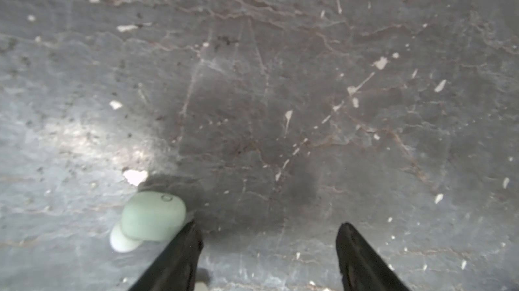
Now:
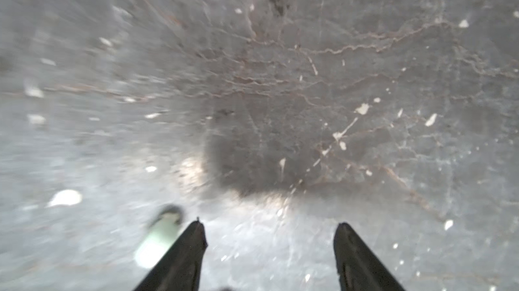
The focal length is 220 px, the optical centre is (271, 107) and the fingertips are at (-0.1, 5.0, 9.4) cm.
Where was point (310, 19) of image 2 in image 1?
out of view
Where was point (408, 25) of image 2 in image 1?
out of view
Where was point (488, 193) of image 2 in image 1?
[475, 168]
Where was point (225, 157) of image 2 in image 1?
[221, 100]
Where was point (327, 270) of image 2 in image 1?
[320, 247]
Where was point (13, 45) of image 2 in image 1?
out of view
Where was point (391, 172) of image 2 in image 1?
[397, 139]
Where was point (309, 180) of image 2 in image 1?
[315, 139]
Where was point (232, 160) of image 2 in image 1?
[229, 105]
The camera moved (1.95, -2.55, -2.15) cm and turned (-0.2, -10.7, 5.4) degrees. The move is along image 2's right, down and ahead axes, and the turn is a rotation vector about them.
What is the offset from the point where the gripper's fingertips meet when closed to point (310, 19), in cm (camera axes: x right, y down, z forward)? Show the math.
Same point in image 1: out of view, so can't triangulate
Depth by eye ≈ 10.1 cm
Right of the camera ≈ 1.8 cm
Down from the camera ≈ -3.8 cm
From the fingertips = (right, down, depth) - fingertips = (1.8, -3.8, 10.1) - (-0.1, 5.0, 9.4) = (1.9, -8.8, 0.7) cm
Between the fingers? no
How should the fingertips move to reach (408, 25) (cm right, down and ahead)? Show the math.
Same point in image 1: out of view, so can't triangulate
Depth by eye ≈ 10.4 cm
Right of the camera ≈ 6.5 cm
Down from the camera ≈ -3.7 cm
From the fingertips = (right, down, depth) - fingertips = (6.5, -3.7, 10.4) - (-0.1, 5.0, 9.4) = (6.6, -8.7, 1.0) cm
Between the fingers? no
